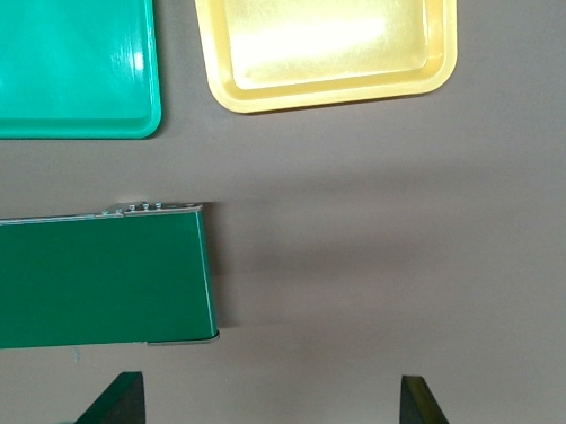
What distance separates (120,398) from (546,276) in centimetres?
55.1

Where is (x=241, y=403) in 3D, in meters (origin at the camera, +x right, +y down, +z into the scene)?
(-0.057, 0.266, 0.599)

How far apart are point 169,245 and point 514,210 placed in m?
0.405

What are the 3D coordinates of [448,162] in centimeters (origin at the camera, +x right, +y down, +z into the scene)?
(19.4, -5.8, 50.5)

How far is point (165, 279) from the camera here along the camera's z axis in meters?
0.488

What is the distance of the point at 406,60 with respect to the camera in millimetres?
482

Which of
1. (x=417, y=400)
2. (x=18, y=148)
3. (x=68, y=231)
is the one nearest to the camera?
(x=417, y=400)

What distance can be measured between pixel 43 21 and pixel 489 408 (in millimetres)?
735

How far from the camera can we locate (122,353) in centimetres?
59.3

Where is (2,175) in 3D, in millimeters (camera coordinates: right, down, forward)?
(-340, -44, 545)

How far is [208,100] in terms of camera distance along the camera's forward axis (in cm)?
50.7

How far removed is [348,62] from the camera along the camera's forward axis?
48.7cm

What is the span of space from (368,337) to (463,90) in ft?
1.067

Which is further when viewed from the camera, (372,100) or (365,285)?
(365,285)

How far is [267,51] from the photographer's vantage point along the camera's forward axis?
49.0 centimetres

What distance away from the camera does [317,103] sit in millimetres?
481

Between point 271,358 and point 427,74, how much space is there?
400 mm

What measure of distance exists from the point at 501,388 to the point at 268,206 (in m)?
0.401

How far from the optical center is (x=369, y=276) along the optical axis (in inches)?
21.39

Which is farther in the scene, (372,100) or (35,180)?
(35,180)

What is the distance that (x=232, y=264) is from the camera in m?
0.552

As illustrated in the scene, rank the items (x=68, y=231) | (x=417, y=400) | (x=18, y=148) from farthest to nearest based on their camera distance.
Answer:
(x=18, y=148)
(x=68, y=231)
(x=417, y=400)
